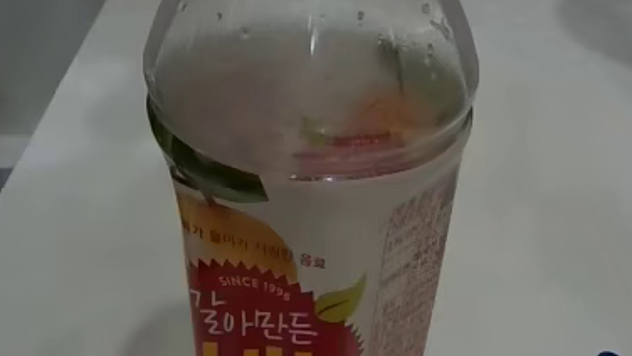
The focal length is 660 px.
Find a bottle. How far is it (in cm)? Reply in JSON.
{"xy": [313, 89], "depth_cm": 10.5}
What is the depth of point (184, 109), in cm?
11.0
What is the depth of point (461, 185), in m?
0.35
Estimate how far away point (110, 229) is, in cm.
30.5
